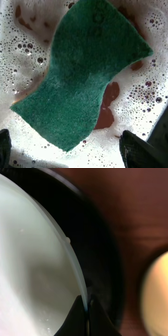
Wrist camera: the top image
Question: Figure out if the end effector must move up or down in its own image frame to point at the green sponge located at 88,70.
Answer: up

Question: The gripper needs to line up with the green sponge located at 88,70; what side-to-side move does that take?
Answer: right by 1.8 centimetres

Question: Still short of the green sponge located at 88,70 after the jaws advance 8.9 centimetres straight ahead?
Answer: no

